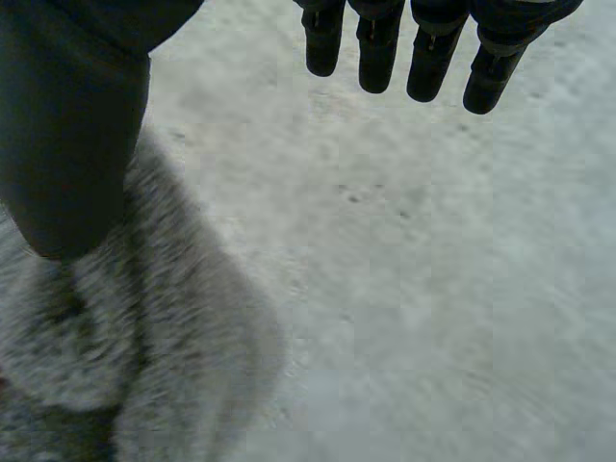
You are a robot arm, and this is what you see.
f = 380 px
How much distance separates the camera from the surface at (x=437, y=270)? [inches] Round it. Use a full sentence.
The camera is separated from the surface at (x=437, y=270) by 21 in.
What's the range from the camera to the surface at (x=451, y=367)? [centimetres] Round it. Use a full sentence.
The camera sees the surface at (x=451, y=367) at a depth of 55 cm.
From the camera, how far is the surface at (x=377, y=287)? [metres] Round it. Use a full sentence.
In camera coordinates, the surface at (x=377, y=287) has a depth of 0.54 m.
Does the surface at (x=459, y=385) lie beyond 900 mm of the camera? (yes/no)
no
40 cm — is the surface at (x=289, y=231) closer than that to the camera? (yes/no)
no
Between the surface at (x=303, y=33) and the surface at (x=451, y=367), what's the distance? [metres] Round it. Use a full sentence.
The surface at (x=303, y=33) and the surface at (x=451, y=367) are 0.51 m apart.
